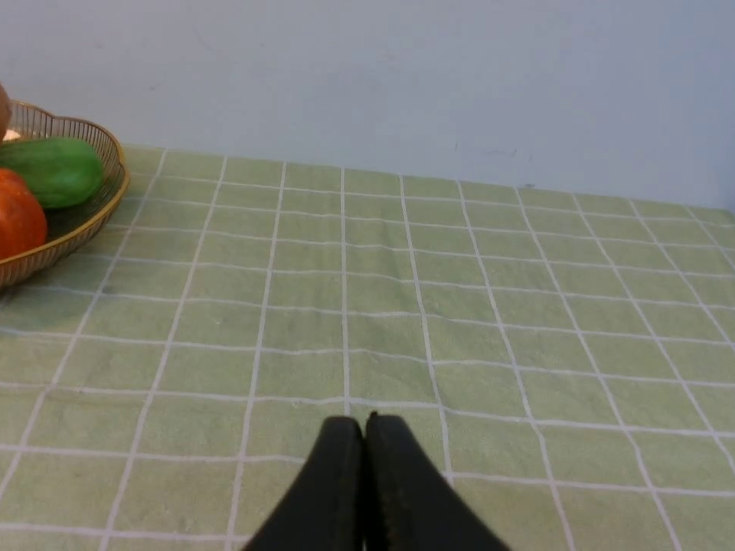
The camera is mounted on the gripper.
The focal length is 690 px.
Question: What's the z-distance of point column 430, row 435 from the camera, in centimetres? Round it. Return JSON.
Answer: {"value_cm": 33}

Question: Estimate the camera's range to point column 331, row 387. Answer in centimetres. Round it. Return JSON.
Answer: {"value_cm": 35}

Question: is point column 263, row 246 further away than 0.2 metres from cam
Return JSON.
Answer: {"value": true}

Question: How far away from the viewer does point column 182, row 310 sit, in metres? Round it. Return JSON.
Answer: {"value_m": 0.39}

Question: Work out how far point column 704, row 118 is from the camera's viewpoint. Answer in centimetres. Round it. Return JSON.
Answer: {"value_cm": 56}

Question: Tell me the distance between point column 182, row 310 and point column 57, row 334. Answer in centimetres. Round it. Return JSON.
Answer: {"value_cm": 7}

